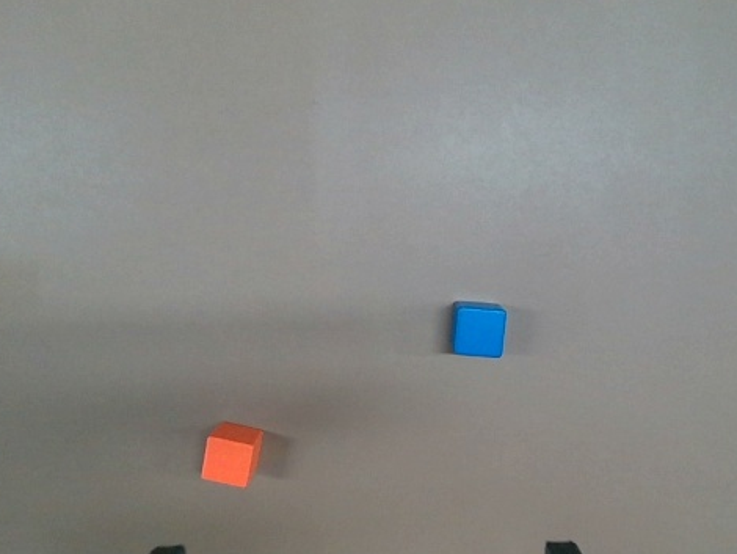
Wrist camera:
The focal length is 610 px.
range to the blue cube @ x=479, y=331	614 mm.
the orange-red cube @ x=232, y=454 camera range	642 mm.
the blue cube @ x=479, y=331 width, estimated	54 mm.
